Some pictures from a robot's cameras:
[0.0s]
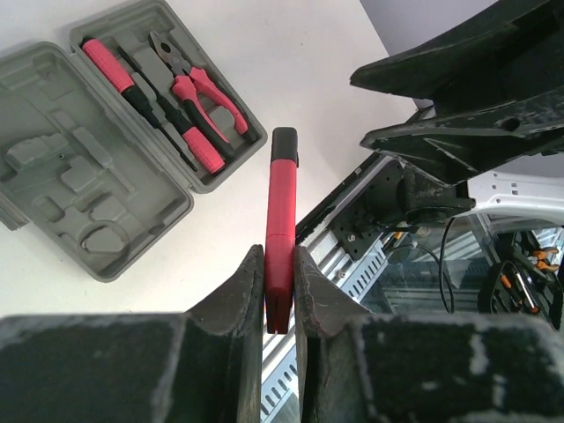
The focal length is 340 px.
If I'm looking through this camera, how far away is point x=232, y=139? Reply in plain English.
Roughly 41.3 cm from the viewpoint.

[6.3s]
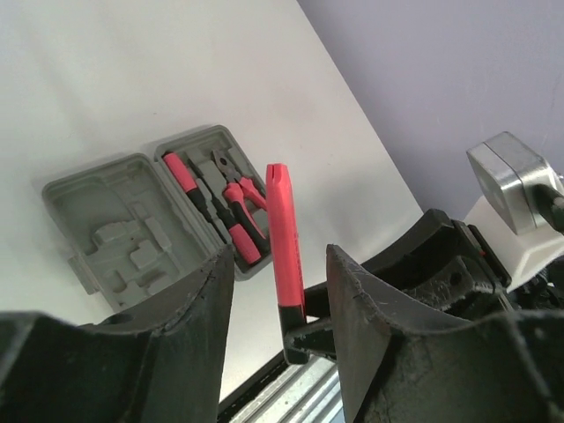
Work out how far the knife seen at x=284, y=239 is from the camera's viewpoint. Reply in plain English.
I'd estimate 18.6 cm.

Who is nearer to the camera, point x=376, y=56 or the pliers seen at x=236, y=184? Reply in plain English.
The nearer one is the pliers seen at x=236, y=184.

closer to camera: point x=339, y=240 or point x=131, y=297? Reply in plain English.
It looks like point x=131, y=297 is nearer.

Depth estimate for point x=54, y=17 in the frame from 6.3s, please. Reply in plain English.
Estimated at 43.8 cm.

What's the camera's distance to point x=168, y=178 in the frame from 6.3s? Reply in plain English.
It's about 41.9 cm away.

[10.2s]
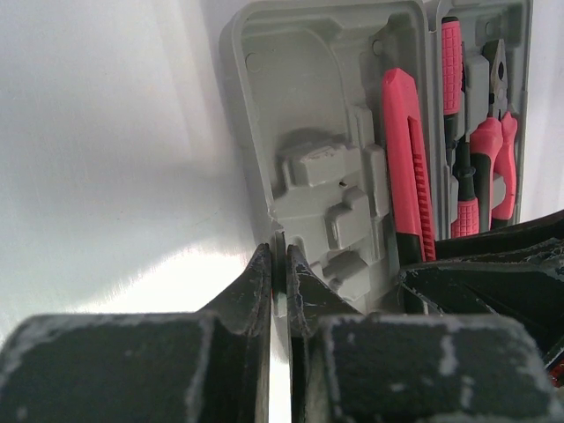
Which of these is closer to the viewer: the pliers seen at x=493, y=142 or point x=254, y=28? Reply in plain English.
Point x=254, y=28 is in front.

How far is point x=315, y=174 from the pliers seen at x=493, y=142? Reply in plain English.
Just about 16.8 cm.

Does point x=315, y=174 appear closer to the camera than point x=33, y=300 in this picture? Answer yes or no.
no

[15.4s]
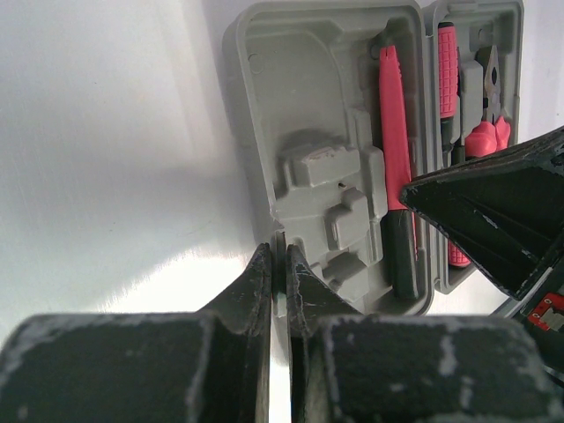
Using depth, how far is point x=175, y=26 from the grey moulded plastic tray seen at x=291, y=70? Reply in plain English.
Just about 5.6 cm.

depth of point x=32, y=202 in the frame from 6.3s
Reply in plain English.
It's 34.8 cm away.

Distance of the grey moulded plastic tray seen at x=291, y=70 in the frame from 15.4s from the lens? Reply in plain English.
About 16.5 cm.

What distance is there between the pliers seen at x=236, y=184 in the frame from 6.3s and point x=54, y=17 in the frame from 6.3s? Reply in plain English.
My estimate is 31.7 cm.

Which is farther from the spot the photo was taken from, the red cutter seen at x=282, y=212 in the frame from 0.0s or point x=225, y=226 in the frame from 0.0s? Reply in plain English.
It would be point x=225, y=226 in the frame from 0.0s.

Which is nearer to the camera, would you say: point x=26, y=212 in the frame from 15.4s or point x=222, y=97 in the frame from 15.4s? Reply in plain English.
Point x=26, y=212 in the frame from 15.4s, I think.

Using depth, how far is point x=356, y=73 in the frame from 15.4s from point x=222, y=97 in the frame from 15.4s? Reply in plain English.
Somewhere around 8.1 cm.

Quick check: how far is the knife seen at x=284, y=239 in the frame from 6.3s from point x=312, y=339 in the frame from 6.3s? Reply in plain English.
It comes to 7.5 cm.

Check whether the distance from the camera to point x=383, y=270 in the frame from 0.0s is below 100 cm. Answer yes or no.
yes

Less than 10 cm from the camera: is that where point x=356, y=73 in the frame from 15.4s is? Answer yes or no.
no

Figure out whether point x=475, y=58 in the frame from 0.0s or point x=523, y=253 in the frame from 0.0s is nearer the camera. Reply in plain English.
point x=475, y=58 in the frame from 0.0s

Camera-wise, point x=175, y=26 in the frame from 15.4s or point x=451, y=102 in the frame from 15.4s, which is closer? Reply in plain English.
Looks like point x=175, y=26 in the frame from 15.4s.

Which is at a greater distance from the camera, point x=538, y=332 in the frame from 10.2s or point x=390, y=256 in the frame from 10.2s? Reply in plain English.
I'd go with point x=390, y=256 in the frame from 10.2s.

